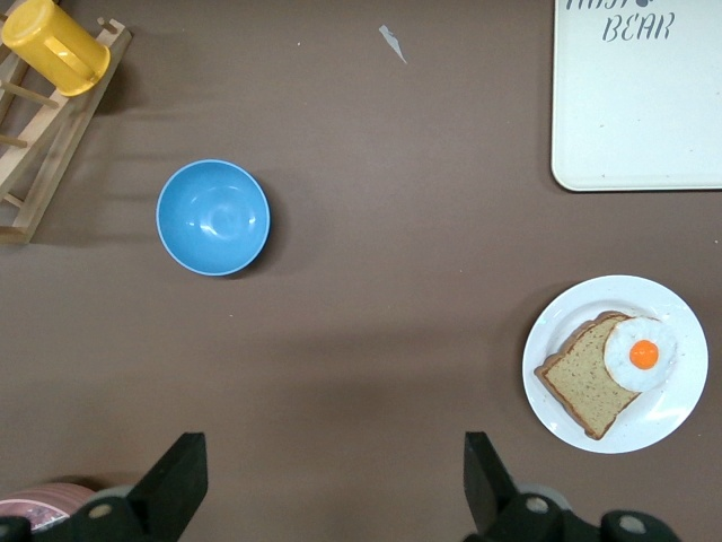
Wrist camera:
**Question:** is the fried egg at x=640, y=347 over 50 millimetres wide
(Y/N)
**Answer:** Y

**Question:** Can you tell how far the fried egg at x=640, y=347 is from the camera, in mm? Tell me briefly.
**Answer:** It's about 516 millimetres away.

